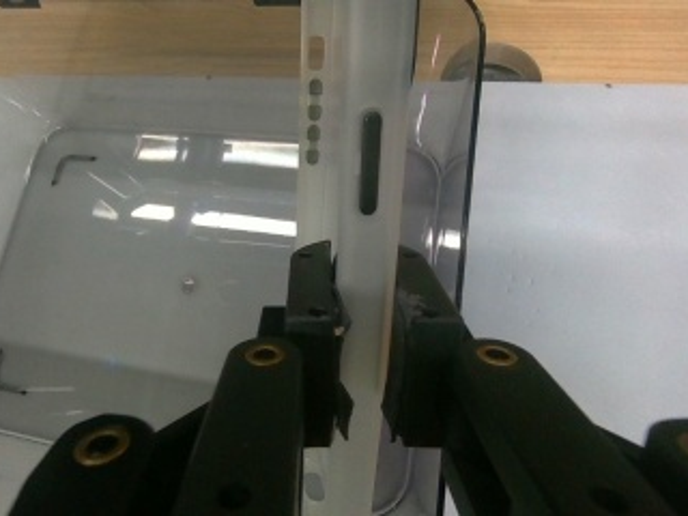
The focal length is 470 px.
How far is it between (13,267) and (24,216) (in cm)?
2.9

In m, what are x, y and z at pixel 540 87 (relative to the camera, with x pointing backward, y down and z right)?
(-0.231, -0.082, 0.094)

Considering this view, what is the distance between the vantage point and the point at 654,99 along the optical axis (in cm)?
22.4

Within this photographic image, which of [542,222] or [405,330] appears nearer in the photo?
[405,330]

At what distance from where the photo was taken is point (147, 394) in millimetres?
210

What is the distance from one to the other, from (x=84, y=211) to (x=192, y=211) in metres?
0.062

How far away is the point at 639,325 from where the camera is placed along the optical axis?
0.199m

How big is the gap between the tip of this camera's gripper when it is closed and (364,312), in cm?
3.1

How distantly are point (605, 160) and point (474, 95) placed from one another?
0.409ft

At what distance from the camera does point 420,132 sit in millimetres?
231

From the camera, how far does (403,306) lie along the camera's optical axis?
0.268 feet

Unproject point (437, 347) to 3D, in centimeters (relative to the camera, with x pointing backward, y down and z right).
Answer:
(-7.8, 1.5, 1.5)

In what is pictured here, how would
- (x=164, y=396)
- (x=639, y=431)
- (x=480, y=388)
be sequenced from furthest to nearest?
(x=164, y=396)
(x=639, y=431)
(x=480, y=388)

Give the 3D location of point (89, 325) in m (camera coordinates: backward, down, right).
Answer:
(-0.221, 0.034, -0.126)

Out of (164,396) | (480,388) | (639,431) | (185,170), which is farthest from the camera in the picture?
(185,170)

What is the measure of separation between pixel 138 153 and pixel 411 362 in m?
0.218

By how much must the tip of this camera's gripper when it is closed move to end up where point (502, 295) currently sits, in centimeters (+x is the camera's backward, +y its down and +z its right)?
(-9.4, 0.8, 6.8)

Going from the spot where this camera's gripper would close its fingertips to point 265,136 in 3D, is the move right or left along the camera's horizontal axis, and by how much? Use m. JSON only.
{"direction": "left", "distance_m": 0.040}

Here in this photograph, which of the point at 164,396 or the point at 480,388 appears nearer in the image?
the point at 480,388

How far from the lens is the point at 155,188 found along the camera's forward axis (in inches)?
9.34

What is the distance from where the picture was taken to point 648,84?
0.749 ft

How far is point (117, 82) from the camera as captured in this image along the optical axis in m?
0.258

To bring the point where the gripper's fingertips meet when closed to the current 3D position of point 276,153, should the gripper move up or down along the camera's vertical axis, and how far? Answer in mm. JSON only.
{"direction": "up", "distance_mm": 62}

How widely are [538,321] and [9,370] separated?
25.1 cm

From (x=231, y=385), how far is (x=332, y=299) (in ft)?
0.083

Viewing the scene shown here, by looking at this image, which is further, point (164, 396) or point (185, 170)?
point (185, 170)

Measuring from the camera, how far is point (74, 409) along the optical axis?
21.1cm
